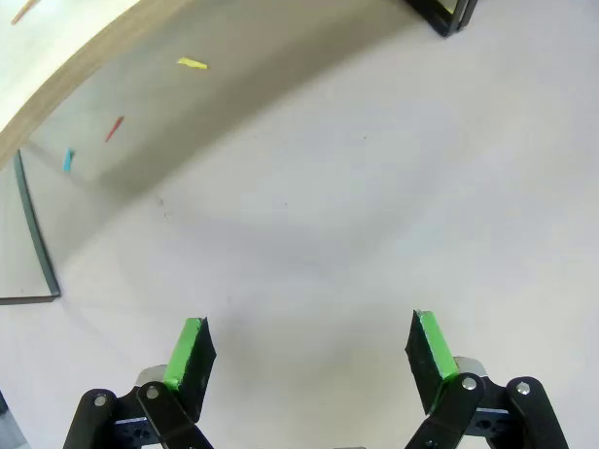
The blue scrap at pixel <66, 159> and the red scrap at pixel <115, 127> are 0.061 m apart.
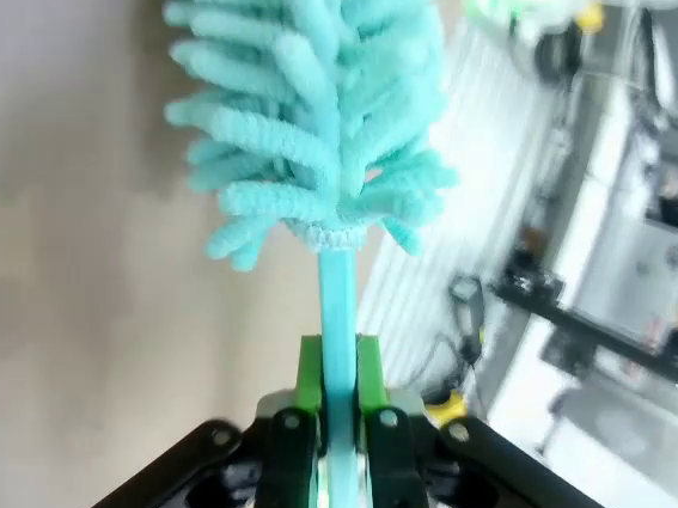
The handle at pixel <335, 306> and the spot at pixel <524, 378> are 0.743 m apart.
